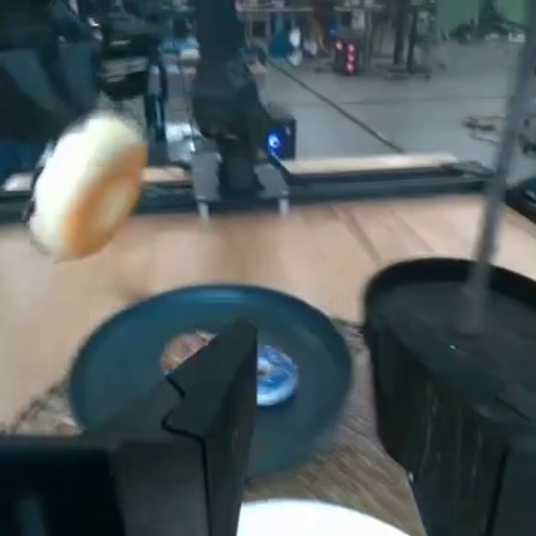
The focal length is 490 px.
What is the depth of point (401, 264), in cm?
31.6
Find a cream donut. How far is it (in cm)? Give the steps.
Location: (87, 185)
Edge pixels: (52, 255), (123, 119)
Apparent span = sqrt((123 - 52)**2 + (255 - 119)**2) = 153 px
Actual span ~ 7.7 cm
Depth = focal length * actual span / apparent span = 490 * 7.7 / 153 = 24.7 cm
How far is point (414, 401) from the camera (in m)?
0.086
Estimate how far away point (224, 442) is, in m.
0.075
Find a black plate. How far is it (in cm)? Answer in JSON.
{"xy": [116, 369], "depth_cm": 34.6}
